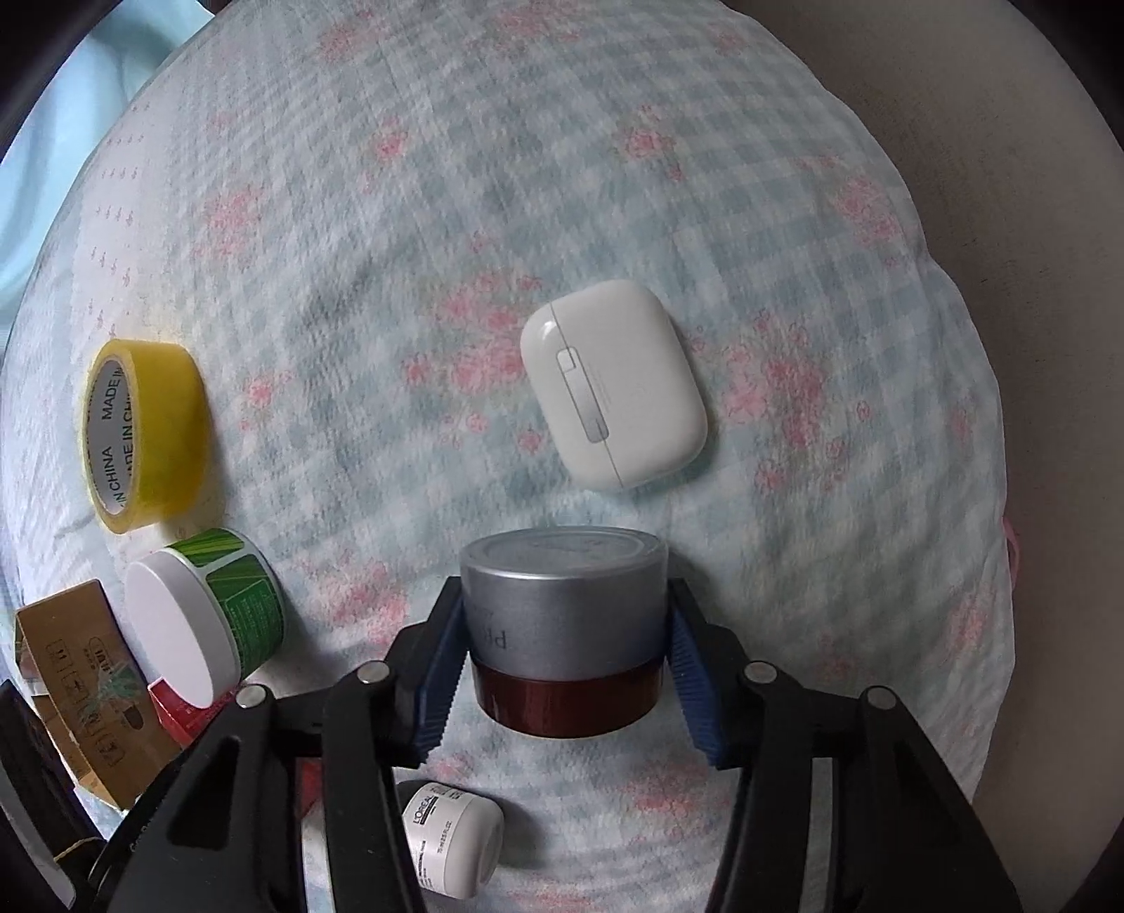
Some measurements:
For my lab report, what is the width of the white earbud case? Use millimetres. 42 mm
What's the depth of the green jar in this frame? Use millimetres. 111 mm
Estimate depth: the white earbud case. Use millimetres. 110 mm
What depth does the camera see the blue-checked floral cloth at? Use millimetres. 123 mm
